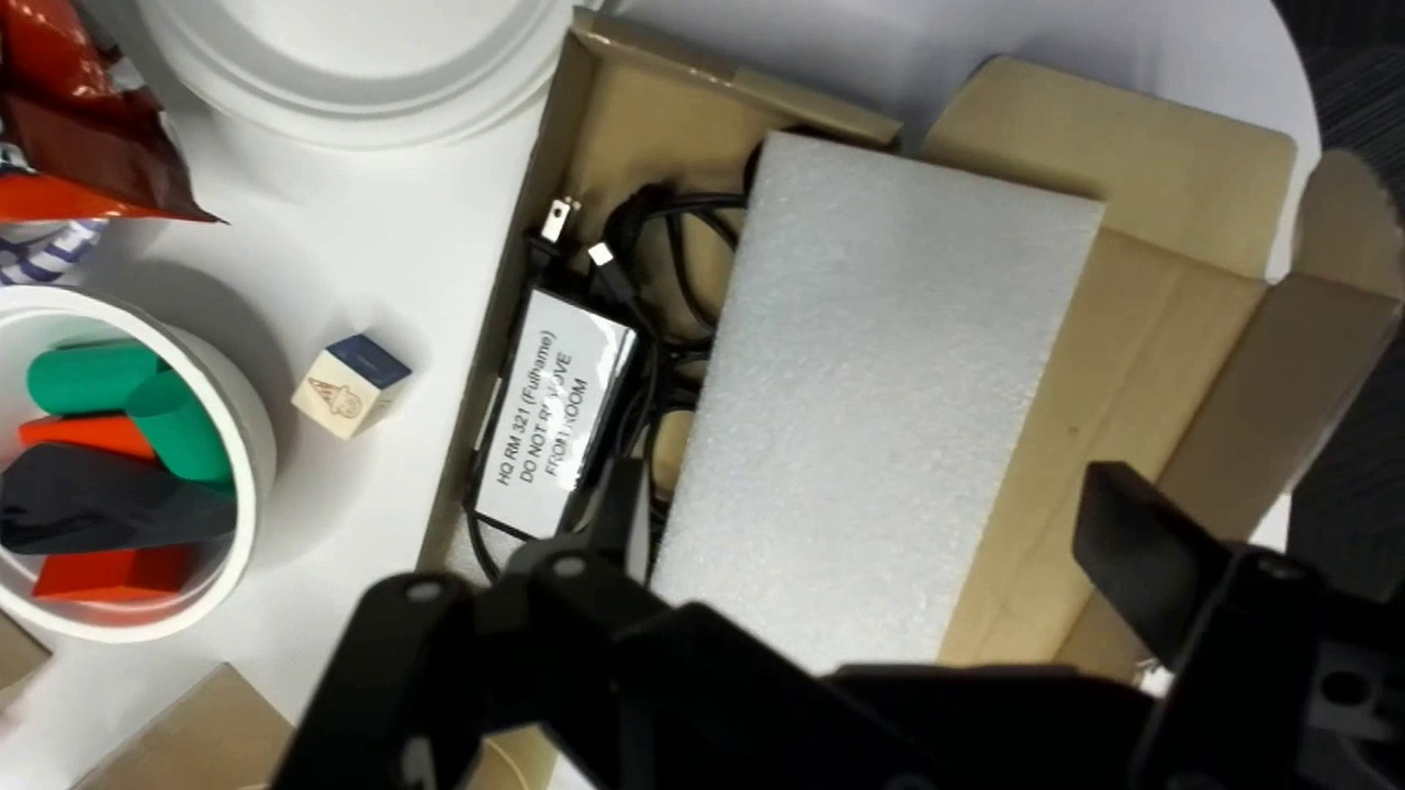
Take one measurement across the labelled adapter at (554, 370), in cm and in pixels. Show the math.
True span: about 4.6 cm
Edges: (509, 360), (620, 385)
Span in pixels = sqrt((620 - 509)^2 + (385 - 360)^2) = 114 px
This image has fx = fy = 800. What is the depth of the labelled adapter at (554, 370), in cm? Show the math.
Depth = focal length * true span / span in pixels = 800 * 4.6 / 114 = 32.3 cm
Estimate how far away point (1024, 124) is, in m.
0.257
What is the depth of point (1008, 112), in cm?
25.8
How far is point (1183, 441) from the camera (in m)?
0.253
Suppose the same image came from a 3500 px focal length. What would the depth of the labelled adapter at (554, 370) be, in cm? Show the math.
Depth = focal length * true span / span in pixels = 3500 * 4.6 / 114 = 141.2 cm
